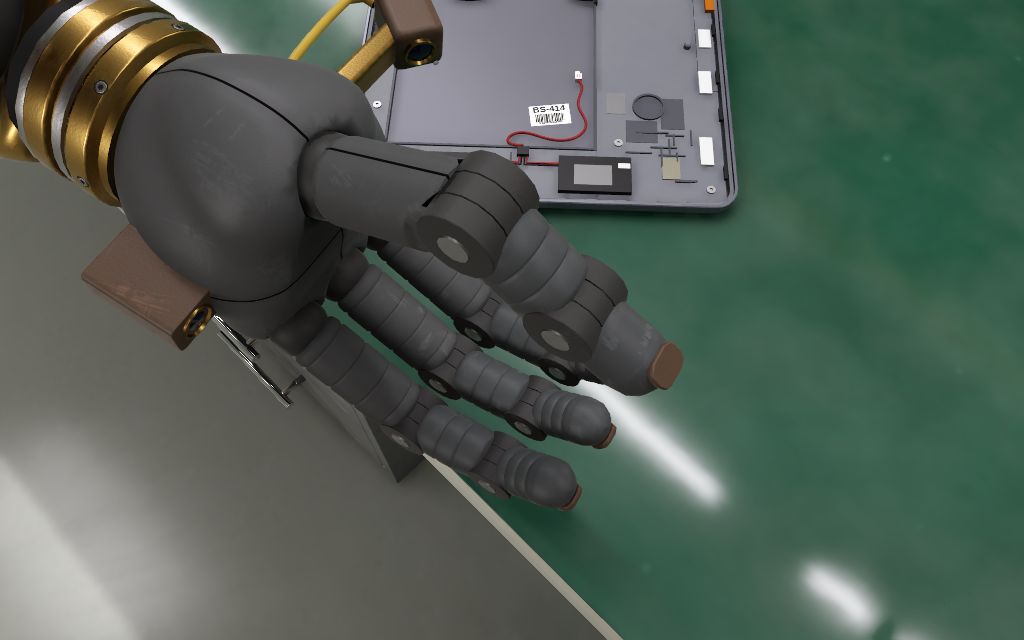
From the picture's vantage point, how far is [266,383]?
1.065 meters

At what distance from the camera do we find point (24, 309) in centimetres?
123.6

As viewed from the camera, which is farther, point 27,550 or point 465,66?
point 27,550

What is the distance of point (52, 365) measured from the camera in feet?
3.921

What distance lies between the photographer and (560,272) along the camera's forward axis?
0.620 feet

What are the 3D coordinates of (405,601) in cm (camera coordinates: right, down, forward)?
(-13.6, 36.0, 104.6)

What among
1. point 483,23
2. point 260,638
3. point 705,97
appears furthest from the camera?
point 260,638

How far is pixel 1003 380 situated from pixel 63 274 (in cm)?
128.4

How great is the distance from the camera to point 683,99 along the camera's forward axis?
427 mm

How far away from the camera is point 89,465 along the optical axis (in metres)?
1.128

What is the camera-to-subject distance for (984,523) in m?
0.333

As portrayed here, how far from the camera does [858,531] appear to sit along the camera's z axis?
0.332 metres

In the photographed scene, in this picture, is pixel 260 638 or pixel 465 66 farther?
pixel 260 638

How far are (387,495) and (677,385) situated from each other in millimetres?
812

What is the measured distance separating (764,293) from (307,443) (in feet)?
2.884

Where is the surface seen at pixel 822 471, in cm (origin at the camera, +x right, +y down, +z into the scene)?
(13.0, 6.4, 34.3)

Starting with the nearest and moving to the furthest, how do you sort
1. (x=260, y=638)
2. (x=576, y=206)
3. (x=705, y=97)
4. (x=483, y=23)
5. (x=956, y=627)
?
1. (x=956, y=627)
2. (x=576, y=206)
3. (x=705, y=97)
4. (x=483, y=23)
5. (x=260, y=638)

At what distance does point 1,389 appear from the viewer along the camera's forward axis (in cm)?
117.9

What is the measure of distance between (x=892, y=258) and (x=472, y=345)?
225mm

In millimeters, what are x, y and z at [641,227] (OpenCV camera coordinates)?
(63, -45, 397)

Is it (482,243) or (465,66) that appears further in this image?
(465,66)

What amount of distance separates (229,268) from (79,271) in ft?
3.956

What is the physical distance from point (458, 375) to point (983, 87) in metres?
0.343
